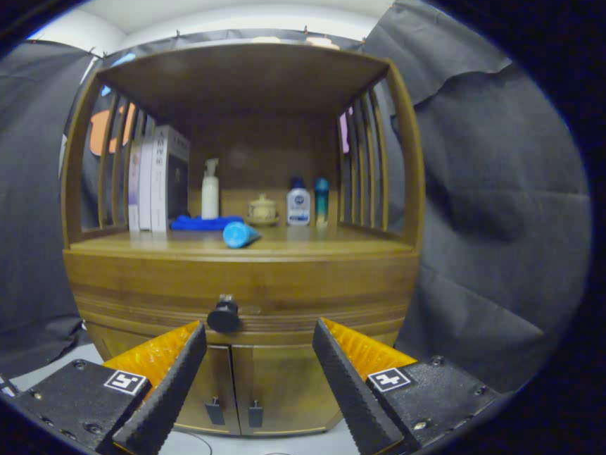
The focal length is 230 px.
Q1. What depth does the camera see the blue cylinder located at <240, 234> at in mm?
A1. Roughly 271 mm.

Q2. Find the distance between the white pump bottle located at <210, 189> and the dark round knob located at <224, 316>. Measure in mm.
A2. I'd say 407 mm.

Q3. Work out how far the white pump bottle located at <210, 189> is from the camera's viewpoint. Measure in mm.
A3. Close to 521 mm.

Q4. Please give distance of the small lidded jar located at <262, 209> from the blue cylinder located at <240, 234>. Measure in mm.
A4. Roughly 265 mm in a straight line.

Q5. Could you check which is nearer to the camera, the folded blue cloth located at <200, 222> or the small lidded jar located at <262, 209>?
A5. Looks like the folded blue cloth.

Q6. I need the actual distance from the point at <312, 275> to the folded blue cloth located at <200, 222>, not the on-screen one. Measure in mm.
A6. Best guess: 291 mm.

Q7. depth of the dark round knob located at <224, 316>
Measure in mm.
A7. It's 209 mm away.

